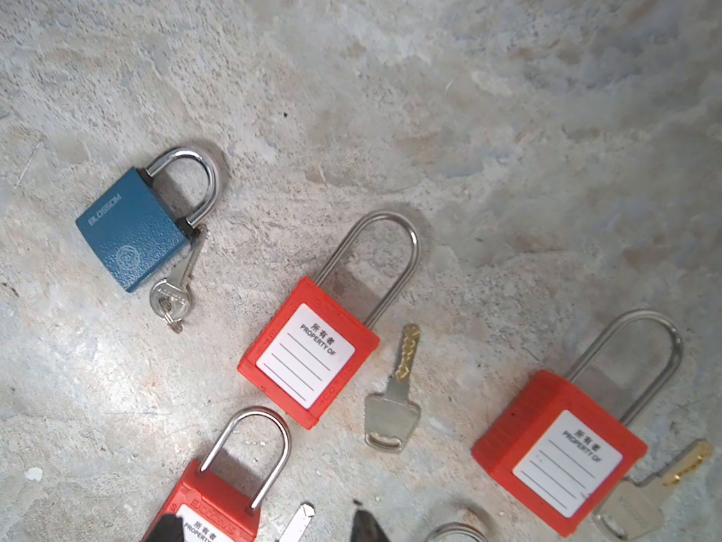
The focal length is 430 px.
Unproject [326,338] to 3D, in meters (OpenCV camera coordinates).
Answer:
(-0.015, 0.025, 0.170)

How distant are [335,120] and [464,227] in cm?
6.8

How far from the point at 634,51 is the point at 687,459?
0.155 meters

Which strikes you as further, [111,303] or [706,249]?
[706,249]

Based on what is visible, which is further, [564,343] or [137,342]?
[564,343]

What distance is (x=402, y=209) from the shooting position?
19.4 cm

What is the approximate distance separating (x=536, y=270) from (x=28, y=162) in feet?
0.742

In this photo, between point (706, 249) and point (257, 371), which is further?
point (706, 249)

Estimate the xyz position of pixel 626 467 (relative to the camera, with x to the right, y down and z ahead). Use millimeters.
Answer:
(96, 70, 189)

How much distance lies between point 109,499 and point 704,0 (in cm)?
31.3

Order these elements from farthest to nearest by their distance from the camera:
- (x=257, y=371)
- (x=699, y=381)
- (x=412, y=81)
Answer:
1. (x=699, y=381)
2. (x=412, y=81)
3. (x=257, y=371)

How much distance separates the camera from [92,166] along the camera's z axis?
0.570 feet

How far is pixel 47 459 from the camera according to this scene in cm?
17.4

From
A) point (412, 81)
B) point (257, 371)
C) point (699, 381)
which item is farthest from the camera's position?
point (699, 381)

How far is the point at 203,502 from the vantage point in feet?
0.543

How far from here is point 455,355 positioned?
19.9 cm

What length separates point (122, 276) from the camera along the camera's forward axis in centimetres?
16.4

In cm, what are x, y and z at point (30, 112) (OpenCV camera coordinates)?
(-14.8, -6.8, 16.9)

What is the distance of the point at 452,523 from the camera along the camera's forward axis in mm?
193

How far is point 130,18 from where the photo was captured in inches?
6.88

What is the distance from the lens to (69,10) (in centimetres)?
17.1

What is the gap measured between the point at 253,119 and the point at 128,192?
0.200 feet

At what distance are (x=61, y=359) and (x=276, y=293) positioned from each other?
0.105 m
